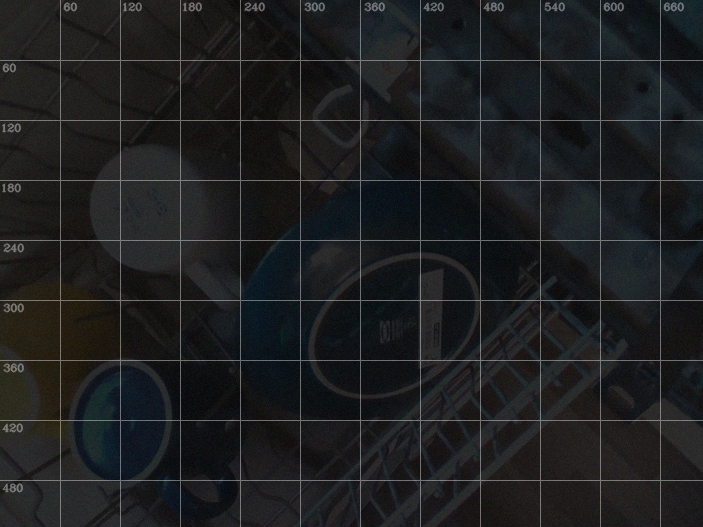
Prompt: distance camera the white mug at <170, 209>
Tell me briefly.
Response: Approximately 44.2 centimeters.

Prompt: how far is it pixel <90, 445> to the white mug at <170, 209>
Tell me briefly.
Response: Somewhere around 17.1 centimeters.

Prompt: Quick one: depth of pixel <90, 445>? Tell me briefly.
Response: Roughly 45.3 centimeters from the viewpoint.

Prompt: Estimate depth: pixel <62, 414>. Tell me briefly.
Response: 48.8 centimeters, roughly.

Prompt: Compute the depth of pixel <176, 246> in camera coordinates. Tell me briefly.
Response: Somewhere near 44.5 centimeters.

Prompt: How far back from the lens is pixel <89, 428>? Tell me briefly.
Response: Estimated at 45.4 centimeters.

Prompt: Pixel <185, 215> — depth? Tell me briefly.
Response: Estimated at 44.1 centimeters.

